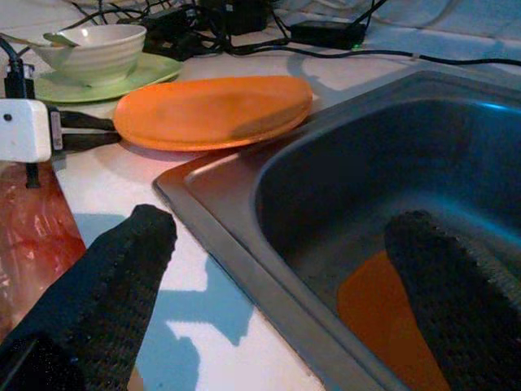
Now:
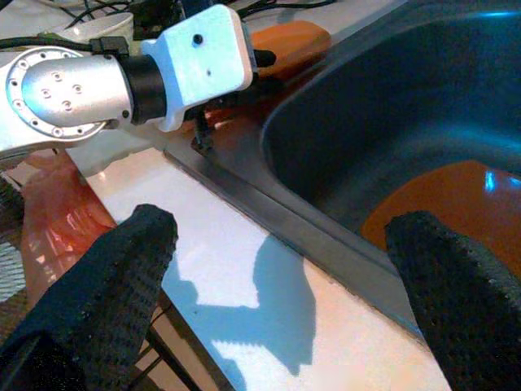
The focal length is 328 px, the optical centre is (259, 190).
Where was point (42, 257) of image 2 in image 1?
out of view
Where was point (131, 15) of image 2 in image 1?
[143, 29]
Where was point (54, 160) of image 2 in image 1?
hidden
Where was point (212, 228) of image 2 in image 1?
[187, 282]
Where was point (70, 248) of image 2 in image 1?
[31, 255]
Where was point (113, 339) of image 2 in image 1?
on the gripper
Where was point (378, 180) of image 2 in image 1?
[358, 238]
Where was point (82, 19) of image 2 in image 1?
[94, 19]
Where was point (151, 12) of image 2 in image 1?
[163, 29]
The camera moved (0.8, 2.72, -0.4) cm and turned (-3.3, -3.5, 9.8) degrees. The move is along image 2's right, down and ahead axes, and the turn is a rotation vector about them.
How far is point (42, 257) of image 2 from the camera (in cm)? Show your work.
Match in image 1: out of view, so can't triangulate
Estimated depth ≈ 48.7 cm
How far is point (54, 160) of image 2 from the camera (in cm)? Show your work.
Match in image 1: hidden, so can't triangulate
Estimated depth ≈ 54.1 cm
